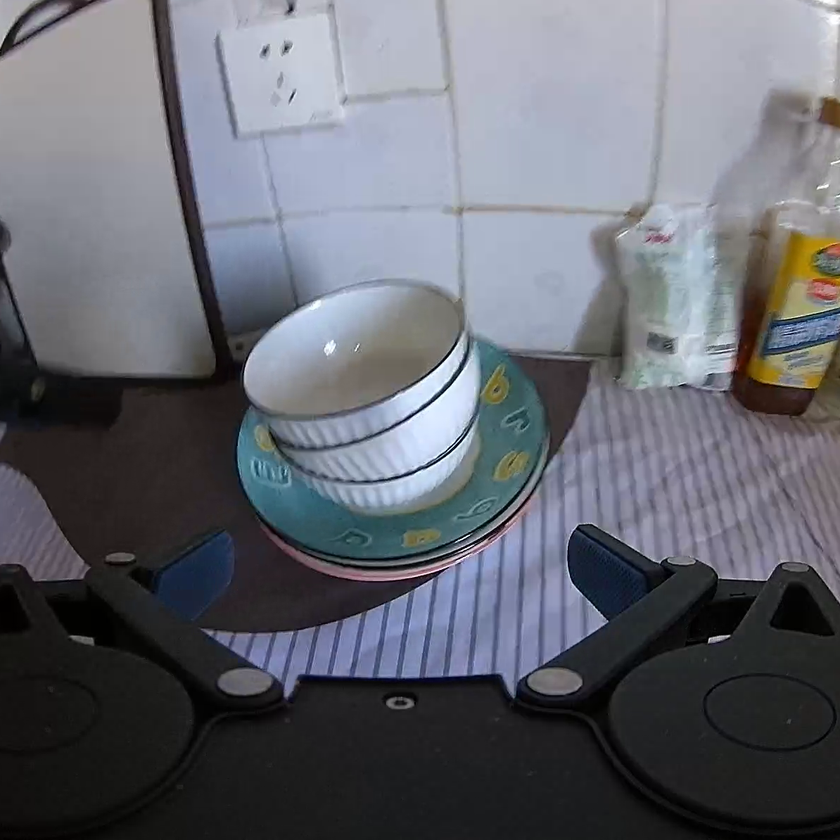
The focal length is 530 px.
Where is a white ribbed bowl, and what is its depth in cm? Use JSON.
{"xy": [420, 437], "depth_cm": 26.0}
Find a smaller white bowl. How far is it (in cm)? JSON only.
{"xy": [412, 492], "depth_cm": 28.2}
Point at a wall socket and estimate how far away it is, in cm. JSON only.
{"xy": [279, 66], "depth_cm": 31.7}
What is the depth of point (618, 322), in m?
0.412
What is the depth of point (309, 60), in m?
0.312
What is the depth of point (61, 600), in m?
0.075
